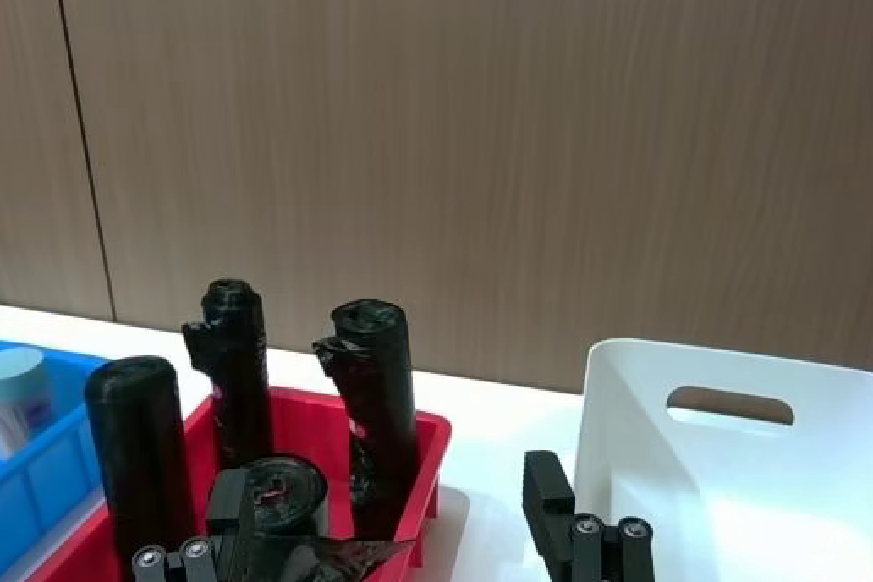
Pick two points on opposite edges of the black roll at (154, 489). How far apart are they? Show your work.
Actual span: about 4.2 cm
Edges: (105, 498), (188, 483)
Span in the image = sqrt((188 - 105)^2 + (498 - 483)^2) = 84 px
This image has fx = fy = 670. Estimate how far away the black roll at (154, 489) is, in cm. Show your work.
Depth = focal length * actual span / span in the image = 670 * 4.2 / 84 = 33.5 cm
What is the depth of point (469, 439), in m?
0.554
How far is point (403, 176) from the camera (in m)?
0.592
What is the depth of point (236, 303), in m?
0.428
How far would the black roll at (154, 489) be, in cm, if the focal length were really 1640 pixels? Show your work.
Depth = focal length * actual span / span in the image = 1640 * 4.2 / 84 = 82.0 cm
